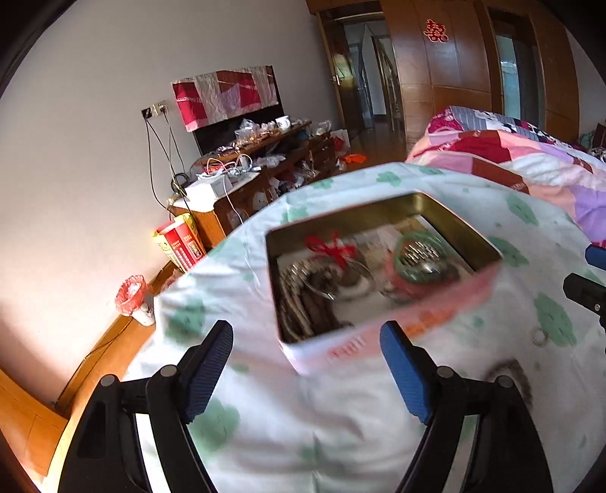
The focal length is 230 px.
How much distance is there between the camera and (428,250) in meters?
0.211

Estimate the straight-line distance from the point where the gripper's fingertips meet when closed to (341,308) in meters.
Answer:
0.083

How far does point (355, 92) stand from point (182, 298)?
397.6cm

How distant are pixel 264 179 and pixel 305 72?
5.675 feet

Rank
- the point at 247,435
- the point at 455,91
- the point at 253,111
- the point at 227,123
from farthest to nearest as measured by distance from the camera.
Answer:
the point at 455,91
the point at 253,111
the point at 227,123
the point at 247,435

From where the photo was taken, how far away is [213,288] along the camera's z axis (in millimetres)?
249

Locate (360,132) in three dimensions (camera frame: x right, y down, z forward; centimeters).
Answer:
(88.1, -207.3, 329.1)

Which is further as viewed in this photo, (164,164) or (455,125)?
(164,164)

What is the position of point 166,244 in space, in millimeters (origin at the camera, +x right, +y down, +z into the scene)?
(-776, -94, 1135)

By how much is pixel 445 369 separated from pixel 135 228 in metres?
1.485

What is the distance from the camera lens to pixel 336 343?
14.0 centimetres

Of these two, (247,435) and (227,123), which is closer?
(247,435)

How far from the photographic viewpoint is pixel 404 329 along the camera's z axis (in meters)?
0.151

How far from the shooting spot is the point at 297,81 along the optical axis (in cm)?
189.0

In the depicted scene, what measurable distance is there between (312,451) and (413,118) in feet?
10.674

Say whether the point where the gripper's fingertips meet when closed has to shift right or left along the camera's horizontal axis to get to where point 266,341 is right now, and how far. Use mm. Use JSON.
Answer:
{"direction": "left", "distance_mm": 34}

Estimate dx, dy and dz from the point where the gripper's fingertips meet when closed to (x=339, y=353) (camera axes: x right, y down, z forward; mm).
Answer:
(23, 28, 18)

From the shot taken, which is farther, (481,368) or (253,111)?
(253,111)

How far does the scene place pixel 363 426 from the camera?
4.91 inches

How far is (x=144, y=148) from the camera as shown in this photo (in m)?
1.004

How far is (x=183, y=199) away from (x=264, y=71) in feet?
4.014

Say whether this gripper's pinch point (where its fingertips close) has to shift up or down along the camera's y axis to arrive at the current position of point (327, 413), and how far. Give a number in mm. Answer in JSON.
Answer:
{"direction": "down", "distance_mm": 71}

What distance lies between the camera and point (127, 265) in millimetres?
1089

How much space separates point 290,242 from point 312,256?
30 millimetres

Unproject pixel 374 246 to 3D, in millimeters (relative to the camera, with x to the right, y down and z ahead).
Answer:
(80, -17, 261)

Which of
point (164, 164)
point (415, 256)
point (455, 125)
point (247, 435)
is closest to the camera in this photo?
point (247, 435)

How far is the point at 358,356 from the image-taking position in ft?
0.516
